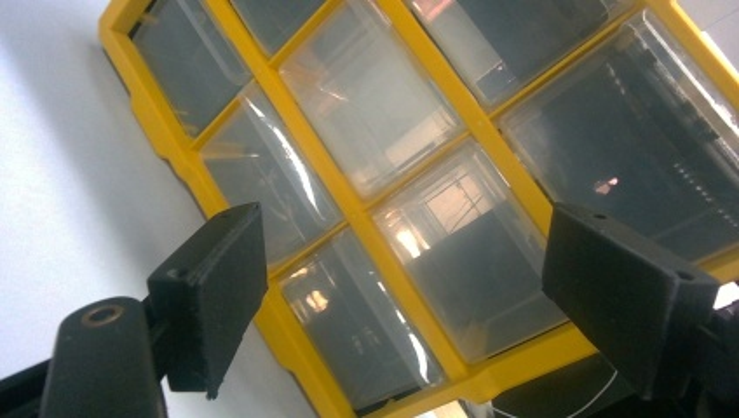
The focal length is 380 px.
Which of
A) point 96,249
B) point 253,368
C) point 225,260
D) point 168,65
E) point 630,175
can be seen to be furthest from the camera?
point 168,65

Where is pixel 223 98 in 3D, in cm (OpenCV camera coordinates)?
(-10.8, -8.2, 28.3)

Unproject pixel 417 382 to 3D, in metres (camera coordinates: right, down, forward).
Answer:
(0.031, 0.111, 0.241)

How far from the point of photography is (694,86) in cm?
16.8

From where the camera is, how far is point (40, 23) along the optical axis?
0.286 m

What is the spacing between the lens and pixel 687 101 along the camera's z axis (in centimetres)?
17.2

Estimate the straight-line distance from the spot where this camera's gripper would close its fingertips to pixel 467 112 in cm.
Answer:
12.5

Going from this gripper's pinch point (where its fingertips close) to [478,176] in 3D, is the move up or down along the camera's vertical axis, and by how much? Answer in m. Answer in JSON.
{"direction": "up", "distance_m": 0.025}

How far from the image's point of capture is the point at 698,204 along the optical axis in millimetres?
179

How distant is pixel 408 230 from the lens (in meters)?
0.240

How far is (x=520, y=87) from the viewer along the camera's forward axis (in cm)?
20.6

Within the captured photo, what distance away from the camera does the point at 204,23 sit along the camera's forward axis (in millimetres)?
272

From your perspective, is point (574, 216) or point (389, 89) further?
point (389, 89)

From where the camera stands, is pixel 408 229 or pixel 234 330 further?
pixel 408 229

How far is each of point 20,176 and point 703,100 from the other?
13.86 inches

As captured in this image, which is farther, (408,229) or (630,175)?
(408,229)

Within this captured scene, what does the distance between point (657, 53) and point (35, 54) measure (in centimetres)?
38.2

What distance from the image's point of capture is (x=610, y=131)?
19.0 cm

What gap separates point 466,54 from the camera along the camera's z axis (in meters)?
0.215

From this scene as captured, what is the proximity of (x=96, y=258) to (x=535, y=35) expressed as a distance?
0.910 ft

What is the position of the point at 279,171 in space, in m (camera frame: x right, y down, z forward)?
(-0.064, -0.026, 0.273)

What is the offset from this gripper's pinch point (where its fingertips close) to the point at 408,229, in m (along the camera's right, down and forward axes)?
(0.017, 0.007, 0.127)

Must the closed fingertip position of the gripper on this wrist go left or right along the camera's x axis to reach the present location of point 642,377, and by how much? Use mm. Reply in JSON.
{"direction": "right", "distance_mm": 43}

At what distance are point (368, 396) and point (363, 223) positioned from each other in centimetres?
12.3

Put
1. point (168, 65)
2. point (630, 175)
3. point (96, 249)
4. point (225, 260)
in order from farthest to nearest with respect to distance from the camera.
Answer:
point (168, 65) → point (96, 249) → point (630, 175) → point (225, 260)

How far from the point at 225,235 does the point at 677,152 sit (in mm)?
206

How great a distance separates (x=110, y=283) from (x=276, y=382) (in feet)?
0.417
